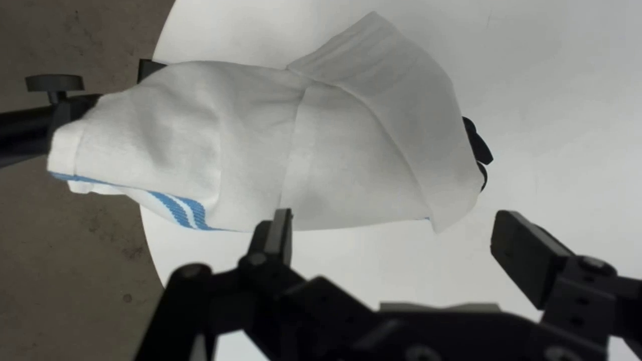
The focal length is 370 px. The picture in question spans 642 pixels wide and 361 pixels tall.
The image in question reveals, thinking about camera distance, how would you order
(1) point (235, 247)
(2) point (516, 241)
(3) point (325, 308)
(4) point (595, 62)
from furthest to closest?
(1) point (235, 247)
(4) point (595, 62)
(2) point (516, 241)
(3) point (325, 308)

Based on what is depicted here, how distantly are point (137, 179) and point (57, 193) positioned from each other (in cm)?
142.0

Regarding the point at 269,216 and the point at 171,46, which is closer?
the point at 269,216

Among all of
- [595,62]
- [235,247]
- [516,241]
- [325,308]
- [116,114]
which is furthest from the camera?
[235,247]

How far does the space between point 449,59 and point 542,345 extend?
0.40 meters

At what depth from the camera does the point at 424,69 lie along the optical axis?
223 millimetres

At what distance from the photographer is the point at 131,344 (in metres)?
1.53

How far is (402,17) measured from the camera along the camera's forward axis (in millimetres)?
413

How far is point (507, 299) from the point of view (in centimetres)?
50.1

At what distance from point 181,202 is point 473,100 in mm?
352

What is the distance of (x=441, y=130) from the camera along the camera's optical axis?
20.5cm

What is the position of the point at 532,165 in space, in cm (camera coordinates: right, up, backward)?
(25.6, 2.0, -44.7)

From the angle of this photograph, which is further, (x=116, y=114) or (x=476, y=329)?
(x=116, y=114)

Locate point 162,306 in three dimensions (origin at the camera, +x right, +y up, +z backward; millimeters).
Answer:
(-41, -32, -94)

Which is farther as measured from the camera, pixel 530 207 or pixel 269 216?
pixel 530 207

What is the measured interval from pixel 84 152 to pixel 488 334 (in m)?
0.21

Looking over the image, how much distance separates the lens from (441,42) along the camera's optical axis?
41.7cm

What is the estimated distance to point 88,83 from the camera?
1.23 m

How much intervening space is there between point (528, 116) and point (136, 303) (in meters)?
1.54

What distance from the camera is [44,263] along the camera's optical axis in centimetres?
142.4

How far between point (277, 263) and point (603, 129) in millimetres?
477

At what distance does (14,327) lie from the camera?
1515mm

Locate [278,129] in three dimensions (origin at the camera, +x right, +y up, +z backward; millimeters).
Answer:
(-25, 30, -209)
